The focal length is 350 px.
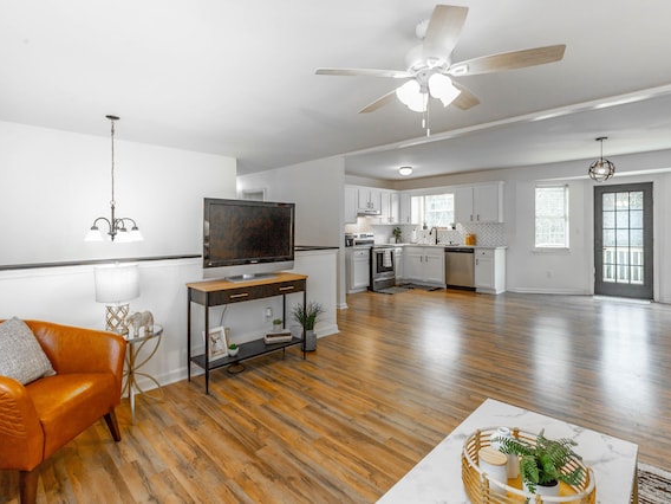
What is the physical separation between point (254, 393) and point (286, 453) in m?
0.90

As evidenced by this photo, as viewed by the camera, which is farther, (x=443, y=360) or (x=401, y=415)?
(x=443, y=360)

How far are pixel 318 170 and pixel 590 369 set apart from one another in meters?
4.69

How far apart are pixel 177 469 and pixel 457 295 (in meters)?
6.09

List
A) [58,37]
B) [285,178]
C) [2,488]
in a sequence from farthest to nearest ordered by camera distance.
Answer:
[285,178]
[58,37]
[2,488]

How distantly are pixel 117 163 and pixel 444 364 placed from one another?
15.6 ft

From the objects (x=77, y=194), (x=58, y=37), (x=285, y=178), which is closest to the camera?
(x=58, y=37)

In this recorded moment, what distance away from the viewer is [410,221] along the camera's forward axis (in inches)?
345

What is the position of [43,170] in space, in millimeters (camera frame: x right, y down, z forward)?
(-3460, -959, 4196)

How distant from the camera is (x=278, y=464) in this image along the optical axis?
2059mm

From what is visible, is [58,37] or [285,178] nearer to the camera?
[58,37]

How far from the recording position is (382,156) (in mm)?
6107

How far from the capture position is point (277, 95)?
3.19 meters

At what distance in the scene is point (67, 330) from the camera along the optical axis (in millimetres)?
2266

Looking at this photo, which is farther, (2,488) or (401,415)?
(401,415)

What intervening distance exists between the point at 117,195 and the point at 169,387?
291cm

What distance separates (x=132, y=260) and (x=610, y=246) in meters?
7.78

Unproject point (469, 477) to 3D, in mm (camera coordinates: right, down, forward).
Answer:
(461, 773, 1208)

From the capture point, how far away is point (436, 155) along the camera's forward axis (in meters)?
6.05

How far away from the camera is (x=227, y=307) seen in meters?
3.59

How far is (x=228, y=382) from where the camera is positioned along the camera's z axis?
3173mm

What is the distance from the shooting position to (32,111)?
3606 mm

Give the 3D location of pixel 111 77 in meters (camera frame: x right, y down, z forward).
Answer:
(-1.77, -1.38, 2.81)
